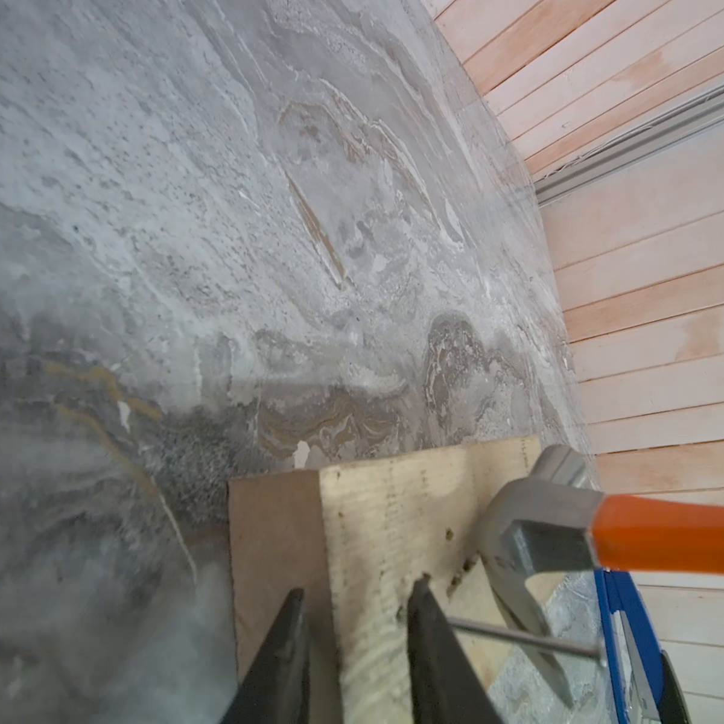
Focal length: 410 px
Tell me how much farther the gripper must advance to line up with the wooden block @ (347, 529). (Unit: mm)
Approx. 11 mm
